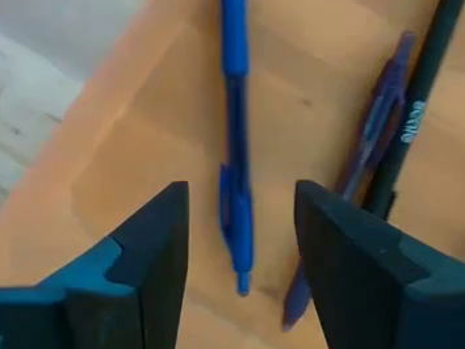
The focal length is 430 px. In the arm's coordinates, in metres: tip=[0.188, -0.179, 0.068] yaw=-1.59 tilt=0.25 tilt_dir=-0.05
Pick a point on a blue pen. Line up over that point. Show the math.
Blue pen: pixel (234, 177)
Where the gripper would land: (230, 149)
Error right in the picture ≈ 0.002 m
Error up in the picture ≈ -0.012 m
Picture right, in the arm's axes = (cos(yaw), sin(yaw)) = (cos(-1.59), sin(-1.59)) = (-0.019, -1.000)
Picture up, in the arm's axes = (-sin(yaw), cos(yaw)) = (1.000, -0.019)
Move = error right × picture right + error up × picture up = 0.002 × (-0.019, -1.000) + (-0.012) × (1.000, -0.019) = (-0.012, -0.002) m
Target = tip + move = (0.188, -0.179) + (-0.012, -0.002) = (0.176, -0.181) m
Distance to move = √((-0.012)² + (-0.002)²) = 0.012 m
Lined up to begin with (within 0.02 m)? 0.012 < 0.02, so yes
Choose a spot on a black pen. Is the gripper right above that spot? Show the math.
Black pen: pixel (380, 194)
Where the gripper would land: (230, 149)
Error right in the picture ≈ 0.066 m
Error up in the picture ≈ -0.020 m
Picture right, in the arm's axes = (cos(yaw), sin(yaw)) = (cos(-1.59), sin(-1.59)) = (-0.019, -1.000)
Picture up, in the arm's axes = (-sin(yaw), cos(yaw)) = (1.000, -0.019)
Move = error right × picture right + error up × picture up = 0.066 × (-0.019, -1.000) + (-0.020) × (1.000, -0.019) = (-0.021, -0.066) m
Target = tip + move = (0.188, -0.179) + (-0.021, -0.066) = (0.167, -0.245) m
Distance to move = √((-0.021)² + (-0.066)²) = 0.069 m
Lined up (within 0.02 m)? 0.069 ≥ 0.02, so no
